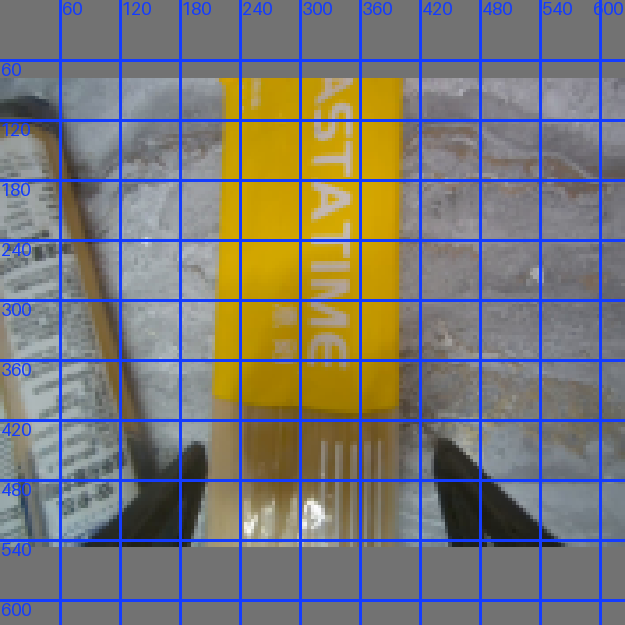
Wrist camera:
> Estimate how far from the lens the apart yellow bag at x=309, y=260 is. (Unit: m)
about 0.103 m
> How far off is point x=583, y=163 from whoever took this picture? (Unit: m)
about 0.109 m
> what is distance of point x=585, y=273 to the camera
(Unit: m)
about 0.108 m
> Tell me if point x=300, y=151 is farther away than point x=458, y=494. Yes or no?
yes
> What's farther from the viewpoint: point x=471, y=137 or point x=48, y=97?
point x=48, y=97
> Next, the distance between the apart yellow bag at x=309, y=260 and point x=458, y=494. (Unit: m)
about 0.089 m
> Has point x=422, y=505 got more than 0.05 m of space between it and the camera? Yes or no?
yes
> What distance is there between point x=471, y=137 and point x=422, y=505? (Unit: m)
about 0.158 m
